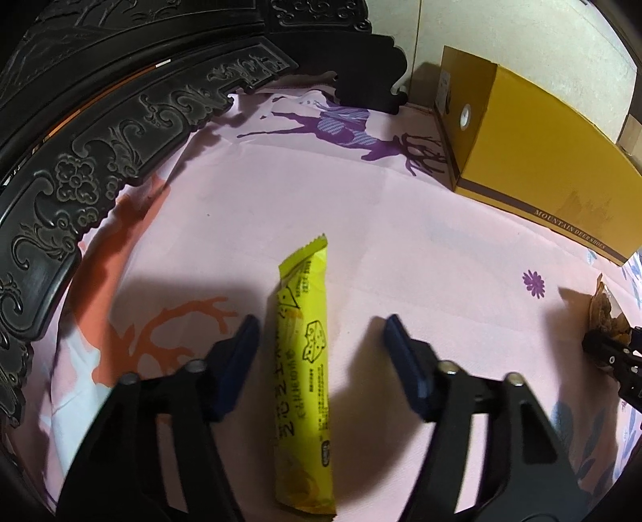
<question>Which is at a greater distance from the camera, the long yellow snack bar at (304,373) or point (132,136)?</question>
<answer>point (132,136)</answer>
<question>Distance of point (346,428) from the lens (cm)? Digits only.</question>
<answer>9.3</answer>
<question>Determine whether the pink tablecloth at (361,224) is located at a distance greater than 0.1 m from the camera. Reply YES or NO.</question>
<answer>YES</answer>
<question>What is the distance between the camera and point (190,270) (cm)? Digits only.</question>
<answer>14.3</answer>
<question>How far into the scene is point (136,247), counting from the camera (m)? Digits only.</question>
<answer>0.143</answer>
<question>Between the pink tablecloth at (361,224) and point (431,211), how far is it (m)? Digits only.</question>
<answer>0.059</answer>
